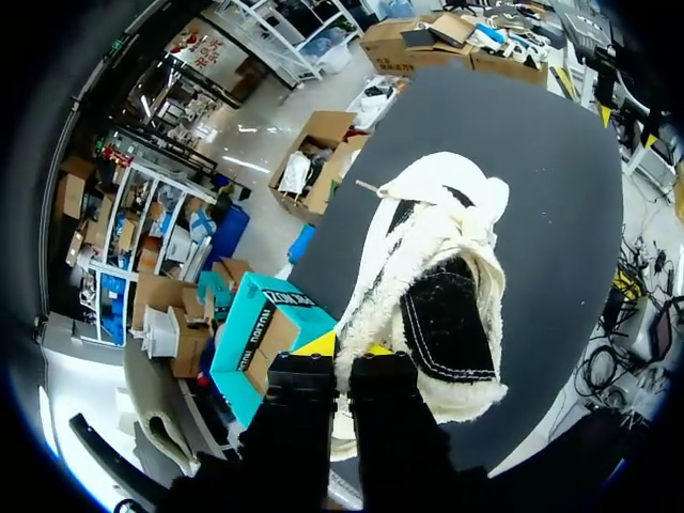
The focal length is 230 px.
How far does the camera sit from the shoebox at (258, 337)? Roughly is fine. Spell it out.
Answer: two feet
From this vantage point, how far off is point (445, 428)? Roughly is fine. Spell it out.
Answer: one foot
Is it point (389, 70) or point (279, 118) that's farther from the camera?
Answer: point (279, 118)
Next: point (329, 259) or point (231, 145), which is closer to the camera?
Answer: point (329, 259)
